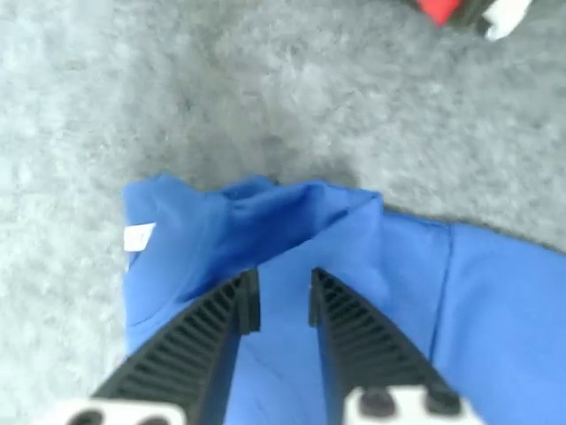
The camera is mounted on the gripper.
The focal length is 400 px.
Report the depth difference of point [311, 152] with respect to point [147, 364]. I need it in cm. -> ~8.4 centimetres
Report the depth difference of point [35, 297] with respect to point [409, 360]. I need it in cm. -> ~12.2 centimetres
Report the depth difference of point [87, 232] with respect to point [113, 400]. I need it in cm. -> ~12.2 centimetres
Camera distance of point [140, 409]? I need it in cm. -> ~7.3 centimetres
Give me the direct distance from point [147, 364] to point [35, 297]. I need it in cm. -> ~15.7 centimetres
